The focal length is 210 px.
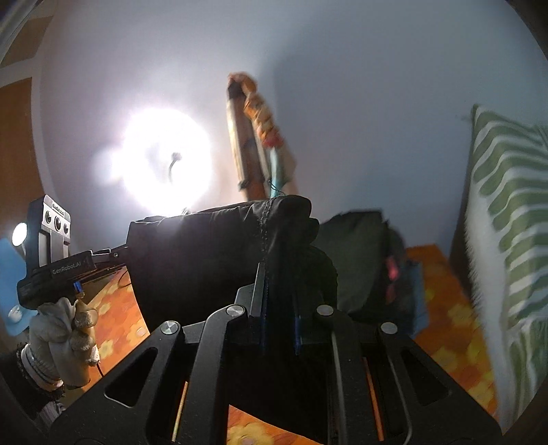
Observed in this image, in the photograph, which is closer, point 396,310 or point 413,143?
point 396,310

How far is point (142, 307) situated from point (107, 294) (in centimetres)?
68.6

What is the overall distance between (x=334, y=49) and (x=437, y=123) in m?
0.313

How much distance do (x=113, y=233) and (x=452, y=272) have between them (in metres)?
1.416

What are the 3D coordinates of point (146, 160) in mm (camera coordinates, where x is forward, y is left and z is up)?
(615, 446, 189)

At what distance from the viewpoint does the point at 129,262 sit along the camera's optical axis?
16.8 centimetres

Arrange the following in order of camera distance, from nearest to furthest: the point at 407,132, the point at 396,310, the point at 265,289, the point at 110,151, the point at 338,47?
the point at 265,289 → the point at 396,310 → the point at 338,47 → the point at 407,132 → the point at 110,151

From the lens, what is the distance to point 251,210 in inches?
5.47

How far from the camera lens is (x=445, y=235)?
0.493 meters

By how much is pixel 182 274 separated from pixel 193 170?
50.4 cm

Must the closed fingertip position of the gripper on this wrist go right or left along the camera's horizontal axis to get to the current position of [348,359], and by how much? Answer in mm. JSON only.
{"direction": "right", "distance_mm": 22}

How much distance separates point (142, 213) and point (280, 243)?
82.2 centimetres

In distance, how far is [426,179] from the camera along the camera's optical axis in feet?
1.471

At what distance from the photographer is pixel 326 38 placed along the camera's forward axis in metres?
0.357

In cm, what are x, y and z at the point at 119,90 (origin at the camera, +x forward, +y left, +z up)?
(51.0, 57.4, 45.7)

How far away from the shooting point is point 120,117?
21.99 inches

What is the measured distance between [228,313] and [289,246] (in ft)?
0.168

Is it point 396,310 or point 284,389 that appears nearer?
point 284,389

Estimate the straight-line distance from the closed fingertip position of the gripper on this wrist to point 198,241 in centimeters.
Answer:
6.8

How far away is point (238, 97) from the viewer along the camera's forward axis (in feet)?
1.330

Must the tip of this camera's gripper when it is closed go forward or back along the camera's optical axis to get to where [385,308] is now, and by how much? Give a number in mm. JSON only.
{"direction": "forward", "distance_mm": 130}

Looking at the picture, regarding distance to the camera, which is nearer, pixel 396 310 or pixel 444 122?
pixel 396 310

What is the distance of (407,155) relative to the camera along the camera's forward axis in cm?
43.9

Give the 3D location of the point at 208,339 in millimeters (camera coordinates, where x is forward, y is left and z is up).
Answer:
(60, 23, -43)

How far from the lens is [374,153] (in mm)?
464

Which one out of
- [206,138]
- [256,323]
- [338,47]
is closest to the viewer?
[256,323]

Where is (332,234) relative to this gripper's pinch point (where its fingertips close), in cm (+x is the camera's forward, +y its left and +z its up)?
(30.9, -12.0, -0.5)
